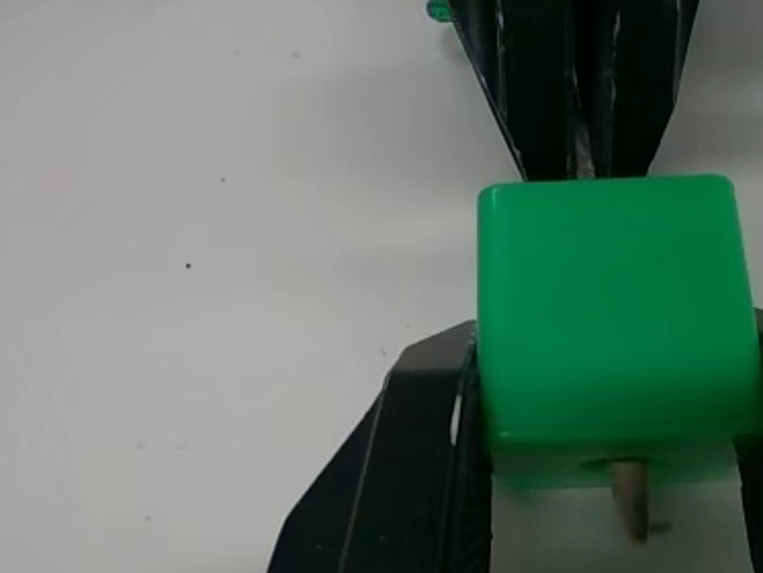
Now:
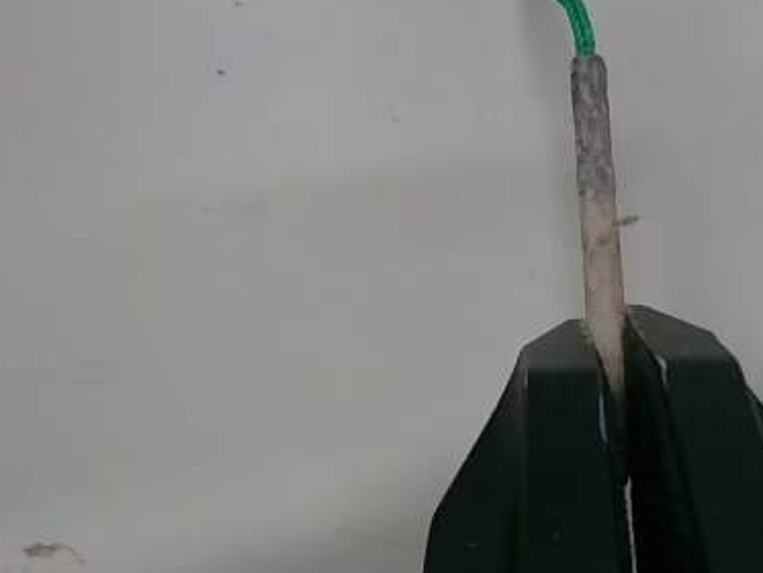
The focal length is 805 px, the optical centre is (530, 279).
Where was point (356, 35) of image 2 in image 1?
[359, 228]
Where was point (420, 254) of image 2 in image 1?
hidden
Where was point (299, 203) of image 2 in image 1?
[256, 442]
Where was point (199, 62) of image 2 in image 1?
[173, 240]
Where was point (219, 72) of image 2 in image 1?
[194, 256]
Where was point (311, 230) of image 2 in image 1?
[265, 480]
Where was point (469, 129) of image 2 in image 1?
hidden
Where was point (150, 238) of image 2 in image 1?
[75, 462]
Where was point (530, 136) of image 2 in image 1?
hidden
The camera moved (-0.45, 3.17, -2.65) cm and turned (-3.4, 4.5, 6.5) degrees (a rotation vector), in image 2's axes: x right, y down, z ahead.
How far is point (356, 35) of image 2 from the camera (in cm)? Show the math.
Same point in image 1: (359, 228)
Lens distortion: small
Corrected for the turn = (359, 228) rotated by (3.4, -4.5, -6.5) degrees = (283, 202)
Disparity in y = 202 - 35 = 167 px
Pixels from centre = 202 - 279 = -77 px
Depth = (focal length * move down - pixels from centre * move ahead) / disparity = (805 * 3.17 - (-77) * (-2.65)) / 167 = (2551.85 - 204.05) / 167 = 2347.8 / 167 = 14.1 cm
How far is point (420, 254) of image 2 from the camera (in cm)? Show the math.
Same point in image 1: hidden, so can't triangulate
Estimated depth ~ 12.6 cm
